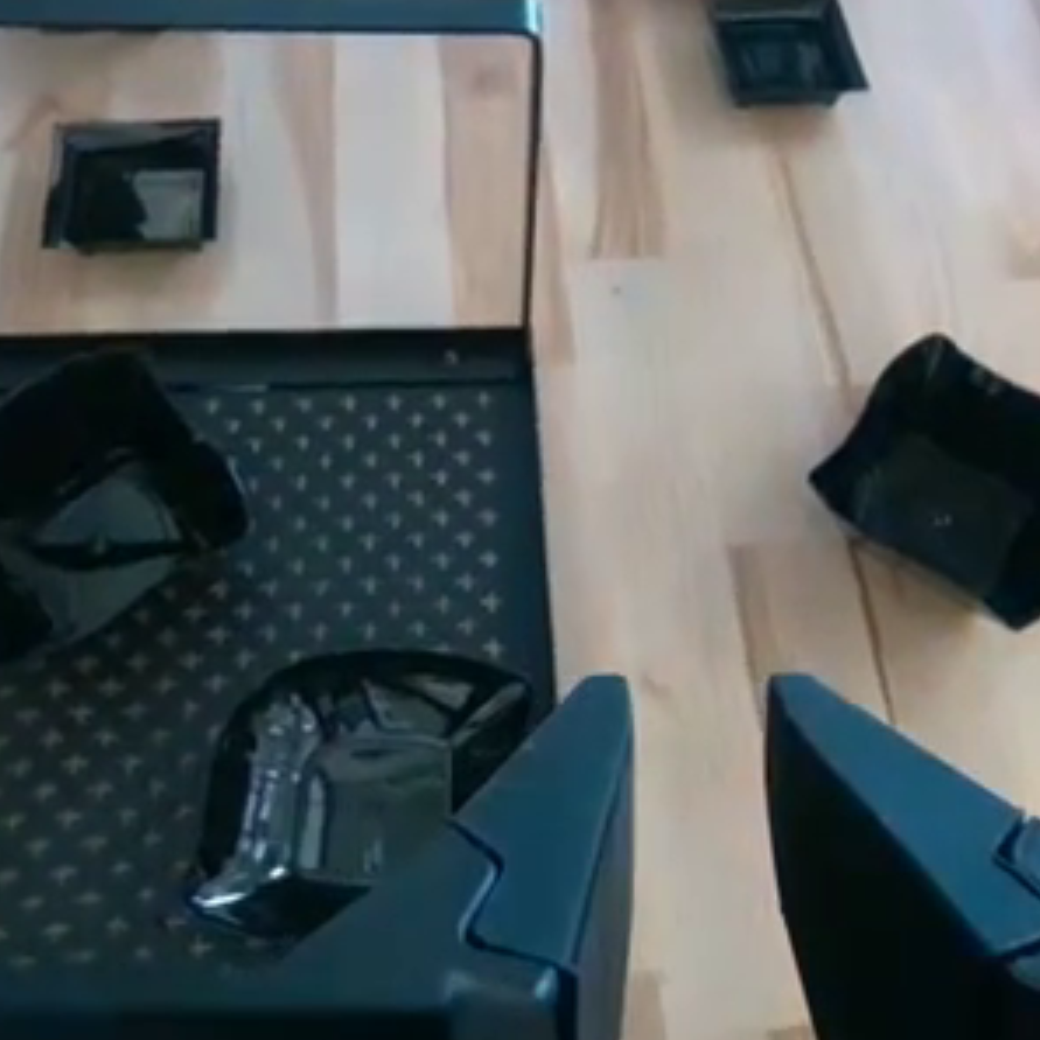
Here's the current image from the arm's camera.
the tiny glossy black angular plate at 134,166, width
Approximately 61 mm.
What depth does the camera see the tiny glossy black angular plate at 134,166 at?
Approximately 437 mm.
